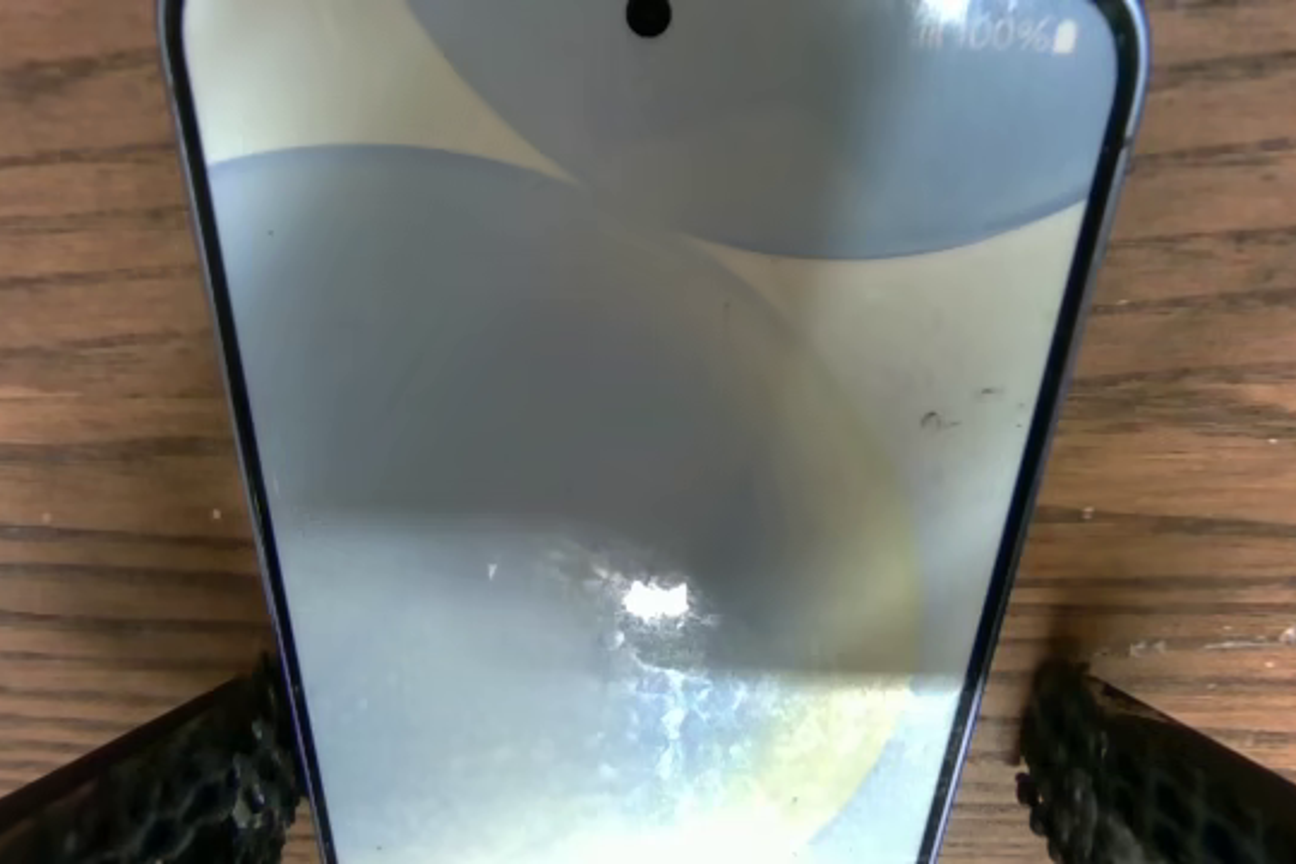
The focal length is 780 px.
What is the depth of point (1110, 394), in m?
0.08
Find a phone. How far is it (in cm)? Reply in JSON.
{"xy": [651, 253], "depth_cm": 6.9}
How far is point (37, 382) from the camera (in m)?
0.08
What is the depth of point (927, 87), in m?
0.06
